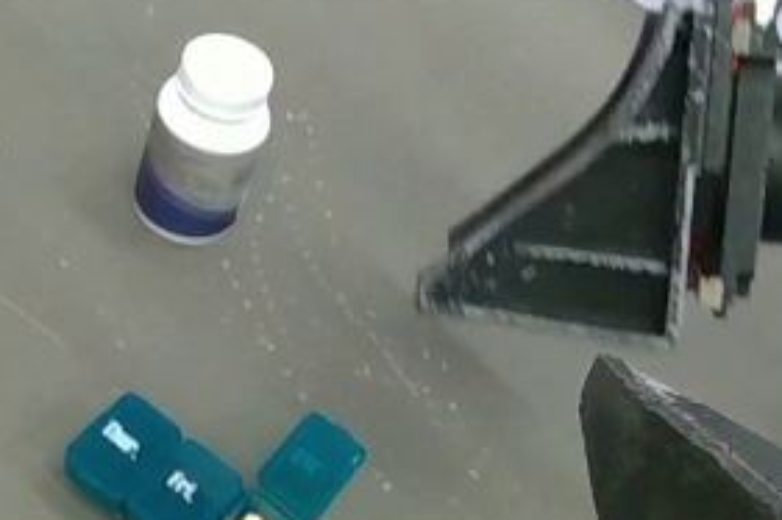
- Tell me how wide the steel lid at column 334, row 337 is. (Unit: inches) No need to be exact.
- No steel lid visible
